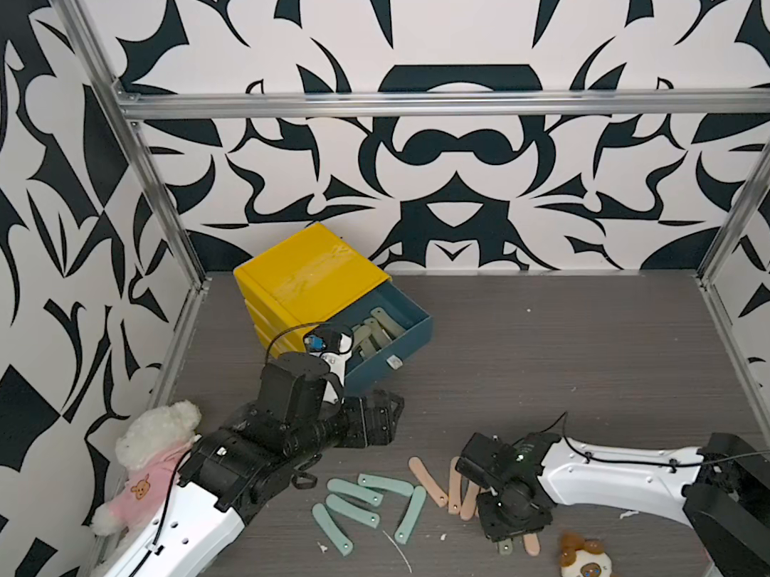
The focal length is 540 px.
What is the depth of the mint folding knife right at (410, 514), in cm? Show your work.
Endpoints: (398, 543), (423, 486)
True size ≈ 9.7 cm
Size in pixels = √((423 - 398)² + (543 - 486)²) = 62 px
Depth = focal length · true size / size in pixels = 540 · 9.7 / 62 = 84.5 cm
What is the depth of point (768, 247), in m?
1.063
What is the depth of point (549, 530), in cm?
86.6
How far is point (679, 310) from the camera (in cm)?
118.0
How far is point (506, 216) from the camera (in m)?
1.163
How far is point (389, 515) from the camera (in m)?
0.883
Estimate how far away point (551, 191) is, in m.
1.107
